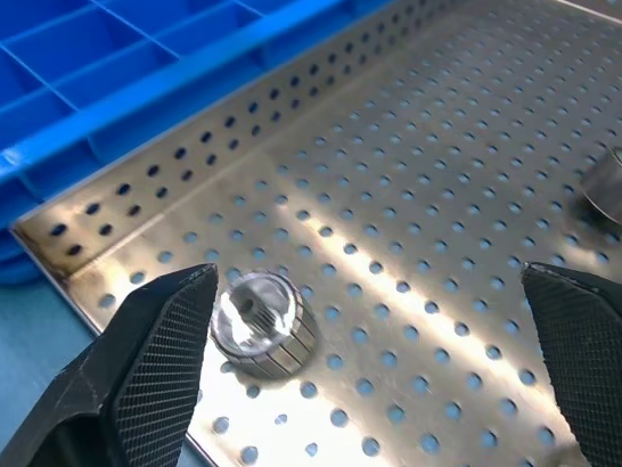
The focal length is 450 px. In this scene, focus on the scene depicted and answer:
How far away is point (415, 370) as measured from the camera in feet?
0.631

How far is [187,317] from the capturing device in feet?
0.277

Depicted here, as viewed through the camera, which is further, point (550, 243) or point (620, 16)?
point (620, 16)

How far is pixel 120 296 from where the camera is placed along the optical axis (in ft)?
0.691

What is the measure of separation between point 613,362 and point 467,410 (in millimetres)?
125

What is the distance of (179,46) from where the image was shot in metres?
0.267

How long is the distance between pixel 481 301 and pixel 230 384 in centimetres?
12.1

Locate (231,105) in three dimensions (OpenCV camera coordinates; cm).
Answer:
(-4.1, -6.6, 23.2)

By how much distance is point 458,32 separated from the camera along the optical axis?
1.134ft

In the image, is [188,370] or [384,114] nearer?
[188,370]

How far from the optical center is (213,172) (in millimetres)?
251

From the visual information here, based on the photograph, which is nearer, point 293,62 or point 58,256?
point 58,256

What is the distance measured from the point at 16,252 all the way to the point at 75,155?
1.87 inches

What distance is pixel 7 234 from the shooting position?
18.3 centimetres

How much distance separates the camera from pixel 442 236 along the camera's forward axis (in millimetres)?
234

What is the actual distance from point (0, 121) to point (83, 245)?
0.240 feet

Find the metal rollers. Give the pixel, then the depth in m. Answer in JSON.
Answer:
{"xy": [259, 317], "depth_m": 0.175}

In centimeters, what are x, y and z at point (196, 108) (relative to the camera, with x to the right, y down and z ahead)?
(-5.8, -6.3, 22.7)
